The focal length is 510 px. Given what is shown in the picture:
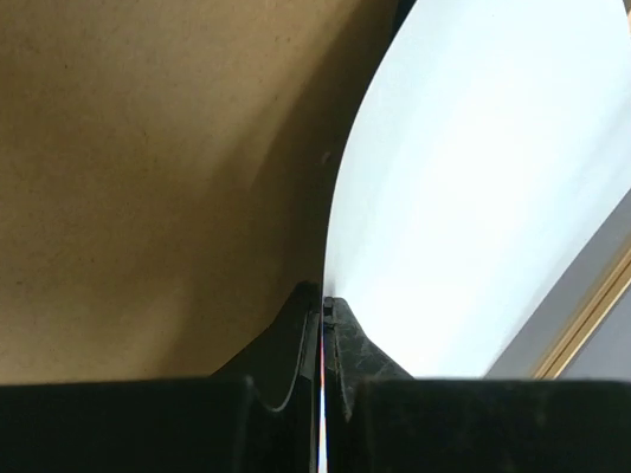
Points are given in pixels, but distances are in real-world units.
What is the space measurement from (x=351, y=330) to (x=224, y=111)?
2.30 inches

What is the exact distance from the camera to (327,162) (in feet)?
0.497

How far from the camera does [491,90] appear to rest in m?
0.167

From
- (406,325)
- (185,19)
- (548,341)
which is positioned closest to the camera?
(185,19)

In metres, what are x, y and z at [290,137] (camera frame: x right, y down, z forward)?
(-0.007, -0.027, 0.138)

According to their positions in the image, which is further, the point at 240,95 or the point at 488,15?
the point at 488,15

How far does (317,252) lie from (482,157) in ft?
0.238

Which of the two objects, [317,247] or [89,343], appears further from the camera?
[317,247]

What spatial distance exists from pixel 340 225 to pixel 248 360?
0.068 metres

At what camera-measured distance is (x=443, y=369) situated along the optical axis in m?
0.309

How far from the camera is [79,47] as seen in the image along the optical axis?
0.095m

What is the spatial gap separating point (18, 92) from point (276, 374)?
6.8 centimetres

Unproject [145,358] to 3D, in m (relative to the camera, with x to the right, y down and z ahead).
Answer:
(-0.051, 0.037, 0.154)

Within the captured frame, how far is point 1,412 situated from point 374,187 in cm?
13.0

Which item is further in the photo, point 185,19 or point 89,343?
point 89,343

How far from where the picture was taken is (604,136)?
0.253m

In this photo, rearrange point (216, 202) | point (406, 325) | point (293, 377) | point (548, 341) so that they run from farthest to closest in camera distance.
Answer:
point (548, 341) → point (406, 325) → point (216, 202) → point (293, 377)

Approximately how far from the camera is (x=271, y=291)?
17.2 cm

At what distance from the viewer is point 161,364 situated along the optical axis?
16.0 centimetres

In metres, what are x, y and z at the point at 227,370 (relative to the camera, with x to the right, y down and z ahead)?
(-0.015, 0.023, 0.087)

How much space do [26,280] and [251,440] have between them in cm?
9.7

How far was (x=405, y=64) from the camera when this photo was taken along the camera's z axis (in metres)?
0.134

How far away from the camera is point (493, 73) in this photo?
16.1 cm
